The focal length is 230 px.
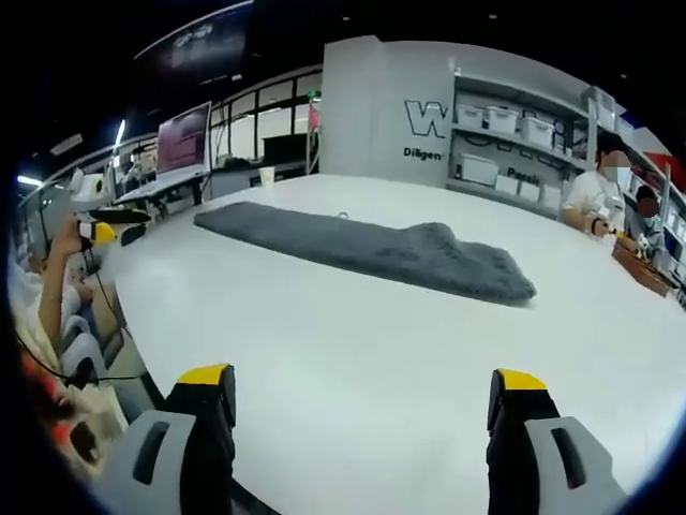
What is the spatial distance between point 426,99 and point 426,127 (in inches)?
14.84

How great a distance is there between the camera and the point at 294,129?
3.43 m

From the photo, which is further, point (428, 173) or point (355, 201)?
point (428, 173)

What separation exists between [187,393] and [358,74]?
10.645 feet

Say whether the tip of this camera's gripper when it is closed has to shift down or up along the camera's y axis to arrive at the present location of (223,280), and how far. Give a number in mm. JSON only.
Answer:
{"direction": "up", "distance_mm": 37}

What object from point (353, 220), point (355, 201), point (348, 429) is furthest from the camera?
point (355, 201)

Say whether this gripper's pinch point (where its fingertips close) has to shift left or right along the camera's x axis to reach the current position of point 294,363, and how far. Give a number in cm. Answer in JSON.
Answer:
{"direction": "left", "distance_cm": 6.2}

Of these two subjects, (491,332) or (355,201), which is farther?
(355,201)

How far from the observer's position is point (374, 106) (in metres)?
2.31

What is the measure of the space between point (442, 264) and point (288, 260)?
22.6cm

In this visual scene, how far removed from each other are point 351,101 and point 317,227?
2.81 metres

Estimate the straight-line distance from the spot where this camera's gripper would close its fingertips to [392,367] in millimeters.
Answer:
55

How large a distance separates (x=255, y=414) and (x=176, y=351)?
0.368 ft

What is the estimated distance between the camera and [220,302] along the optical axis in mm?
232

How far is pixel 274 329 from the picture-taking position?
204 millimetres

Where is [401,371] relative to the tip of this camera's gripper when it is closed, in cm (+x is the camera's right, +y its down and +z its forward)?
(2.6, 3.0, 4.0)

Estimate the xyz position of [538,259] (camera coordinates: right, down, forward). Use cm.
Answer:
(39.6, -1.7, 37.1)

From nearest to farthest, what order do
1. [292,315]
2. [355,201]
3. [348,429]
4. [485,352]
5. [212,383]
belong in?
[212,383] → [348,429] → [485,352] → [292,315] → [355,201]

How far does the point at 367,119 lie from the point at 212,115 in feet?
14.68

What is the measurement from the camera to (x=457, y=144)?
2171 millimetres

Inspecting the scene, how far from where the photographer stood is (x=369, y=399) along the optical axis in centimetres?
14.5

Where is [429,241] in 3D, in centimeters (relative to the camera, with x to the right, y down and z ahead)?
(12.2, -4.1, 35.9)

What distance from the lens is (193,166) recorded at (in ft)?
1.80

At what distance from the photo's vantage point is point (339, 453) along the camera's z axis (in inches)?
4.21

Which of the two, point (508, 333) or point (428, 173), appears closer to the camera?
point (508, 333)

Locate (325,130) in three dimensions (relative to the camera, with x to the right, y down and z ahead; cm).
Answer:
(-39.7, -181.4, 260.6)

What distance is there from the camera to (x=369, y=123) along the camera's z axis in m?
2.44
